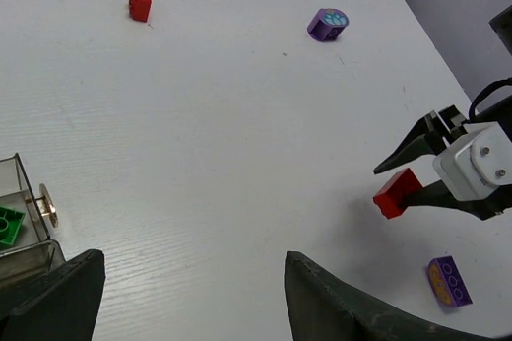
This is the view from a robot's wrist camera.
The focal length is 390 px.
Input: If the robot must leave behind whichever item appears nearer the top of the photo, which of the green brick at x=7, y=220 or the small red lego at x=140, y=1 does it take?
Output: The green brick
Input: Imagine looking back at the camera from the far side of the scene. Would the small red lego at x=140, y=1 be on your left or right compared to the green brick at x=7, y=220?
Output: Left
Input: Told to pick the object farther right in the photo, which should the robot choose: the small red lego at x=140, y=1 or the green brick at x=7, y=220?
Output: The small red lego
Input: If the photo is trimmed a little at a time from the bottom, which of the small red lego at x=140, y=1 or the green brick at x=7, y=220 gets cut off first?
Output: The green brick
